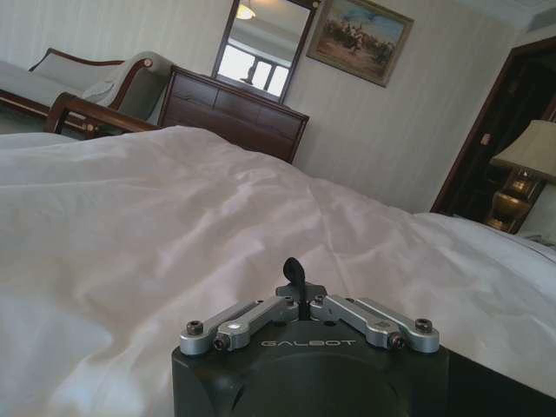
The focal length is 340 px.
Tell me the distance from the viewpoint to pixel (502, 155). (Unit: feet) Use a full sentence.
Looking through the camera, pixel (502, 155) is about 7.1 ft away.
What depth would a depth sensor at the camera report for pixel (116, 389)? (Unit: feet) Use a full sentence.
Pixel (116, 389) lies at roughly 0.6 ft from the camera.
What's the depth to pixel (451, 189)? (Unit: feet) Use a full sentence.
The picture puts pixel (451, 189) at a depth of 11.0 ft.
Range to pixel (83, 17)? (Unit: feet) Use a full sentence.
The picture puts pixel (83, 17) at a depth of 9.8 ft.
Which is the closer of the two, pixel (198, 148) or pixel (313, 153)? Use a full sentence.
Of pixel (198, 148) and pixel (313, 153), the one in front from the camera's view is pixel (198, 148).
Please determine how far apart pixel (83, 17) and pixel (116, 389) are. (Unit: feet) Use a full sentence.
Pixel (116, 389) lies at a distance from pixel (83, 17) of about 12.1 ft.
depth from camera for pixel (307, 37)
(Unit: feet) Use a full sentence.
From where the picture was taken, pixel (307, 37) is about 10.0 ft away.
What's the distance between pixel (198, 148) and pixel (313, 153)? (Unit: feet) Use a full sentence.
Pixel (198, 148) and pixel (313, 153) sit about 8.0 ft from each other.
